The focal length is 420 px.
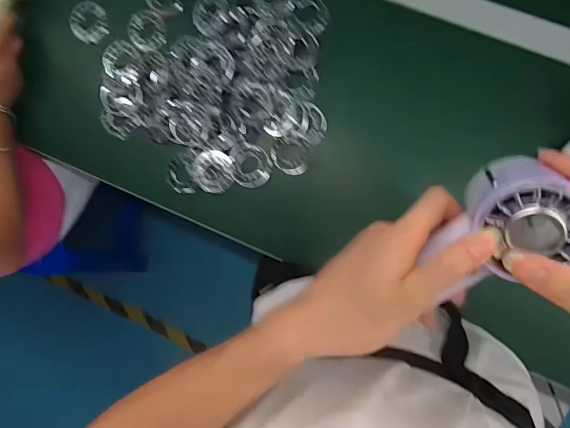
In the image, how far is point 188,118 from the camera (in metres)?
0.61

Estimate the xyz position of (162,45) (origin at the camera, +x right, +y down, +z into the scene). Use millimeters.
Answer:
(-184, -253, 631)

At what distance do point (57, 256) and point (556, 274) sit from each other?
1360mm

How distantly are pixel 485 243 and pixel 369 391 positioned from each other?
0.15m

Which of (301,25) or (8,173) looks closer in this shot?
(301,25)

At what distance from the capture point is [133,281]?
1428 mm

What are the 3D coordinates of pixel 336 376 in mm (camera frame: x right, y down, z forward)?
(41, 129, 332)

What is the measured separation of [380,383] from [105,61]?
0.60 m

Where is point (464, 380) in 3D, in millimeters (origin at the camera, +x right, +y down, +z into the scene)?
(153, 142, 357)

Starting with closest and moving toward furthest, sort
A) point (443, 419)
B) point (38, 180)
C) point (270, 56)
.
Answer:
point (443, 419), point (270, 56), point (38, 180)

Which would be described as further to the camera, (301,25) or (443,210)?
(301,25)

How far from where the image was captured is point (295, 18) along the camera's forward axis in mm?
592

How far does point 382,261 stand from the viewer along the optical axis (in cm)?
25.0

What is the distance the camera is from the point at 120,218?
54.44 inches

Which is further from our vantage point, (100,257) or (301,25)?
(100,257)

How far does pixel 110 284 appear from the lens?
1.40 meters

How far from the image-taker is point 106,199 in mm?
1351

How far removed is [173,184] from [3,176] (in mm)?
269

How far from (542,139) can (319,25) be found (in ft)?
1.33

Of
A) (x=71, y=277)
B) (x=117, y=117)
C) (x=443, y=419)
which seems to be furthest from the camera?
(x=71, y=277)

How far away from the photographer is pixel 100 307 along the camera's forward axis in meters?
1.40

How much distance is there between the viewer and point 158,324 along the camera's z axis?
1468 millimetres

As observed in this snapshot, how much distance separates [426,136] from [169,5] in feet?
1.66
